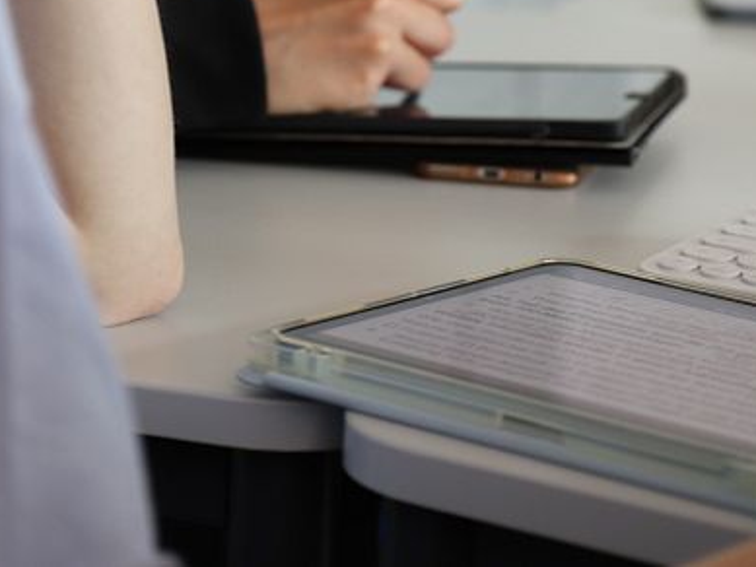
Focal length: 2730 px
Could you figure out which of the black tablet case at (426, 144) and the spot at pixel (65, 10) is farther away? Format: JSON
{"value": "black tablet case at (426, 144)"}
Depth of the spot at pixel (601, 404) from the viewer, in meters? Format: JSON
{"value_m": 0.962}
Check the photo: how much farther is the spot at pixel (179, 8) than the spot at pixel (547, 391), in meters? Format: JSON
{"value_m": 0.396}
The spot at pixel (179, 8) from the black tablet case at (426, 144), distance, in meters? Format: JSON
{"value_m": 0.144}
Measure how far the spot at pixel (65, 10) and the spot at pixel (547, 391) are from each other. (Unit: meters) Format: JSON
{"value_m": 0.230}
